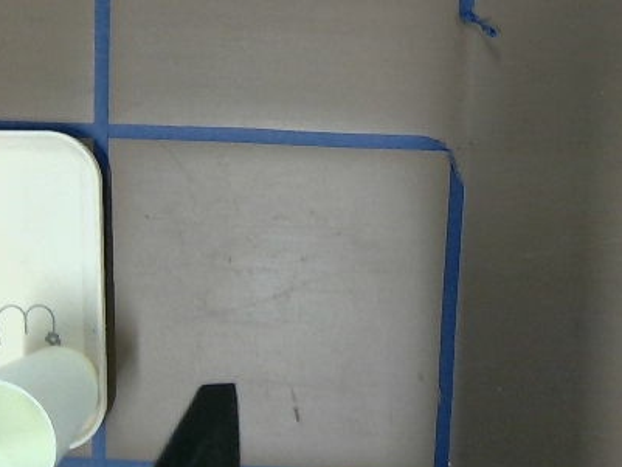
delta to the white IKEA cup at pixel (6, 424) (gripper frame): Left 28.5cm, down 17.0cm, forward 30.3cm
